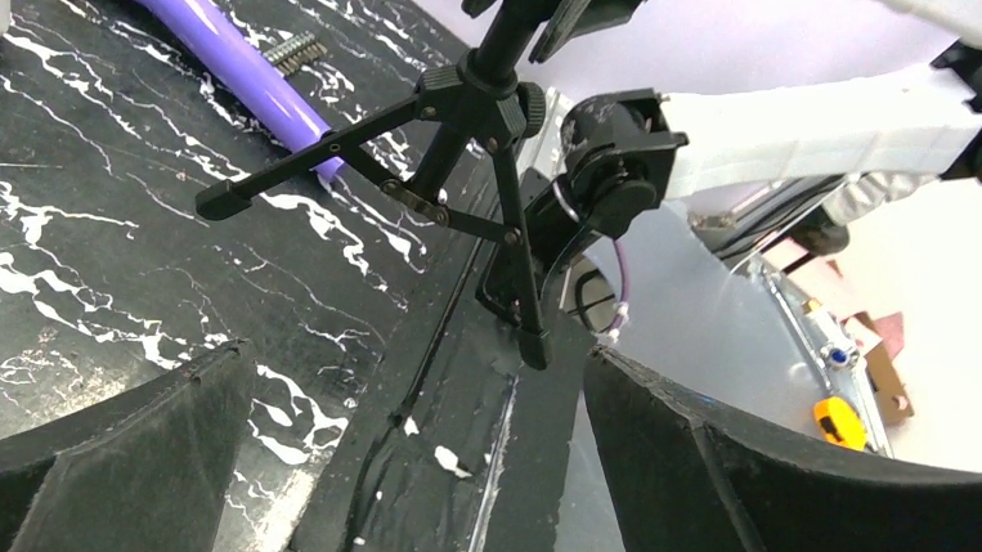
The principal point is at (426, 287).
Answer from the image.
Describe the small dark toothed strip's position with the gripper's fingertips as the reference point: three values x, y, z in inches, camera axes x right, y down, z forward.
(-4.1, -8.4, 12.1)

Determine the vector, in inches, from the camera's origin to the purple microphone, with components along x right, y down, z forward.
(-4.6, -5.8, 14.9)

